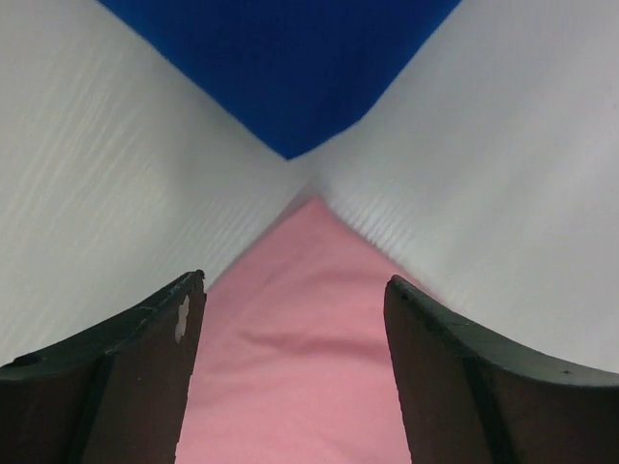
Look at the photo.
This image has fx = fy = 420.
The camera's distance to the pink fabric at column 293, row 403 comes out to 22.9cm.
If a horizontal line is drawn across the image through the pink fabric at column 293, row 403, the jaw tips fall above it.
